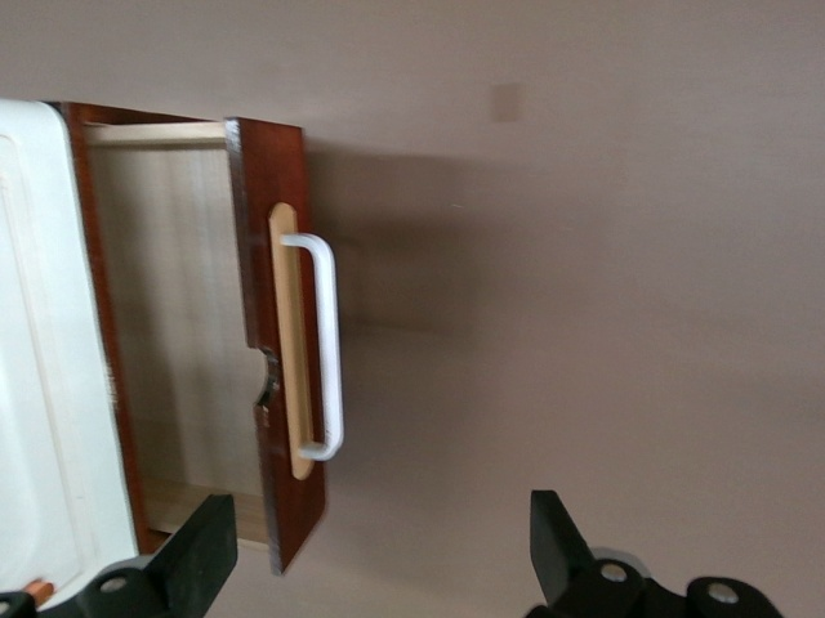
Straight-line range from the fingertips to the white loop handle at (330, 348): 21 centimetres.
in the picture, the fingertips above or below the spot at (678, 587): Above.
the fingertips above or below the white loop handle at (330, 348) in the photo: Below.
